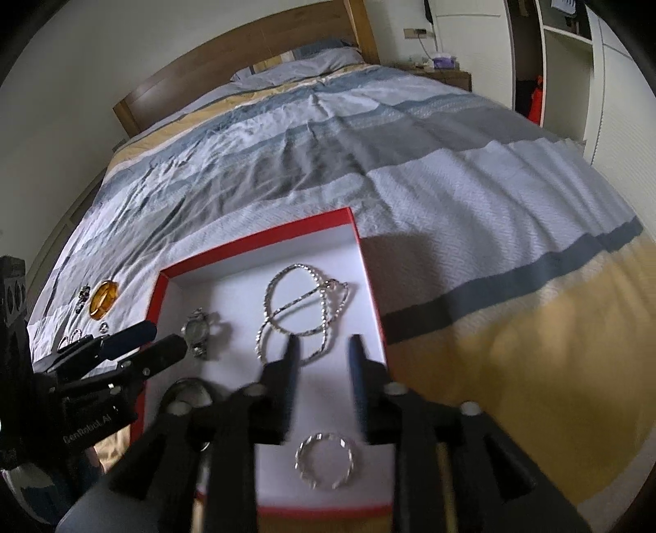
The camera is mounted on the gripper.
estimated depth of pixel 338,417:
143 millimetres
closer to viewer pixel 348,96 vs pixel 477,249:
Pixel 477,249
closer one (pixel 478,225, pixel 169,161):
Pixel 478,225
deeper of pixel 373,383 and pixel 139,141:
Pixel 139,141
